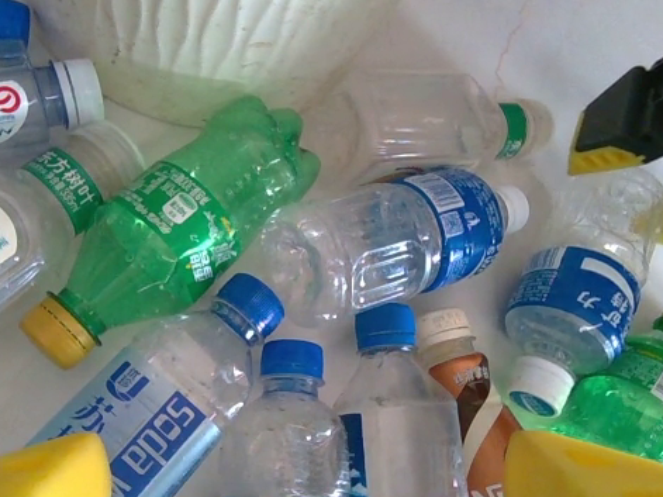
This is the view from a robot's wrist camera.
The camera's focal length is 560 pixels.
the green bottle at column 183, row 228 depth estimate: 0.23 m.
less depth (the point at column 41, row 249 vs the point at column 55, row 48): The point at column 41, row 249.
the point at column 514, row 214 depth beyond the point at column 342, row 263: 0.07 m.
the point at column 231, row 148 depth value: 0.26 m.
